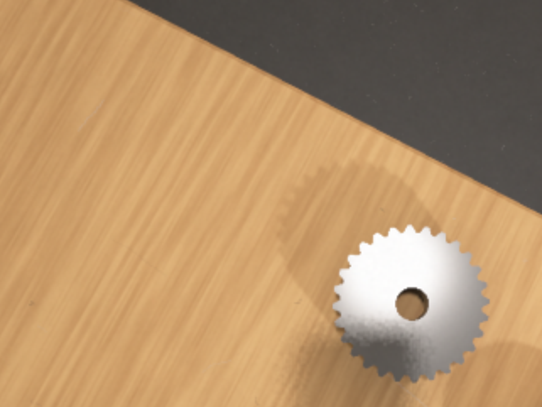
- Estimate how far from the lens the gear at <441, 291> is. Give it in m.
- 0.19 metres
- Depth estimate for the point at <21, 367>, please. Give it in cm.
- 23 centimetres
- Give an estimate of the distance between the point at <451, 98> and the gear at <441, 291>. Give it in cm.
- 84 centimetres
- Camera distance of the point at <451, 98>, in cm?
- 97 centimetres
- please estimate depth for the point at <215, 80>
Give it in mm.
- 241 millimetres
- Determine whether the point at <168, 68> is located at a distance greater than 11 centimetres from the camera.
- yes
